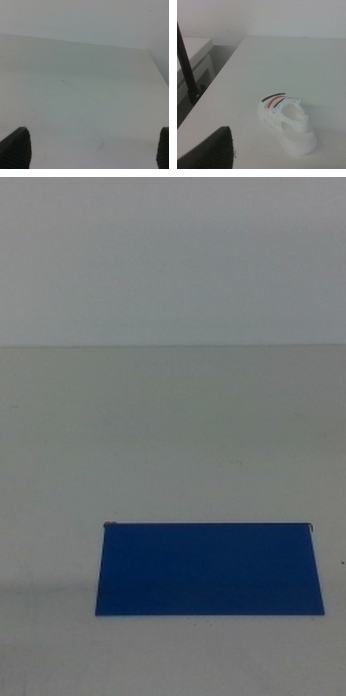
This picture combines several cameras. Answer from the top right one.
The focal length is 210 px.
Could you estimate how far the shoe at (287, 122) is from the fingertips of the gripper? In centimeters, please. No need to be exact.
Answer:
16
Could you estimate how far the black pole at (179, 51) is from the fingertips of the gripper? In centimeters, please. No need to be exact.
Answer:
42
